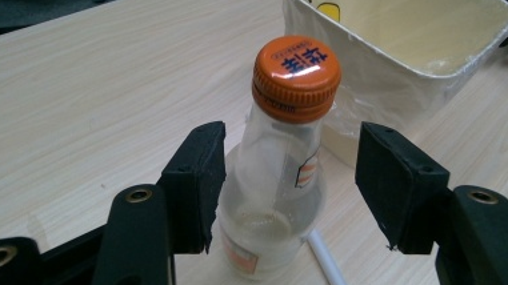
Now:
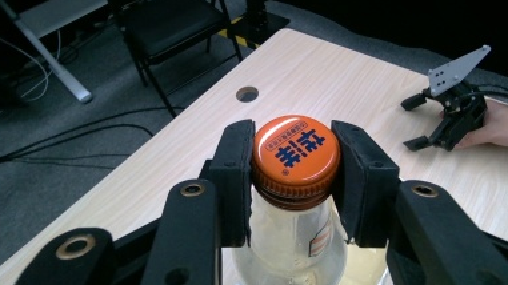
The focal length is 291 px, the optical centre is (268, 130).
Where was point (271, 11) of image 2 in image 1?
out of view
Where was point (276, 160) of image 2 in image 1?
moved
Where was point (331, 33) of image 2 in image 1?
hidden
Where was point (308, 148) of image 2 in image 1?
moved
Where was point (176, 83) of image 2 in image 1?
hidden
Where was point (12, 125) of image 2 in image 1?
[13, 3]
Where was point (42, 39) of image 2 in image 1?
out of view
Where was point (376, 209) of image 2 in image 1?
on the gripper
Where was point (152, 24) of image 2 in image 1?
out of view
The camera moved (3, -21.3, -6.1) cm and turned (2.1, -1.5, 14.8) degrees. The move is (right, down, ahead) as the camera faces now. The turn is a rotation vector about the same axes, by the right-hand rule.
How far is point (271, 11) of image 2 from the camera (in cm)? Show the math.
In image 1: out of view, so can't triangulate
Depth by eye ≈ 183.6 cm
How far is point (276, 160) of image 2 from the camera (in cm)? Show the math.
In image 1: it moved, so can't triangulate
Depth by eye ≈ 8.8 cm
